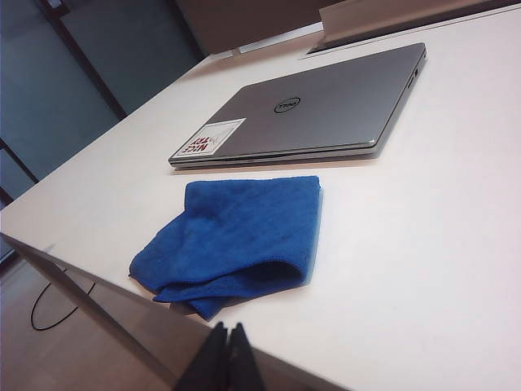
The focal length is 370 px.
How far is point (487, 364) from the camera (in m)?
0.187
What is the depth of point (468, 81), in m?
0.406
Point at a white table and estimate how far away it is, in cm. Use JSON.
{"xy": [423, 236], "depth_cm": 26.7}
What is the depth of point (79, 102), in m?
2.641
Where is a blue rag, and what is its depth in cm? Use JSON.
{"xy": [240, 236], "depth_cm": 33.5}
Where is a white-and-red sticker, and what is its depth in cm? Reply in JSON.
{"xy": [209, 138], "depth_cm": 54.8}
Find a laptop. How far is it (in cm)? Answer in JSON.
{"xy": [326, 110], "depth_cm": 45.4}
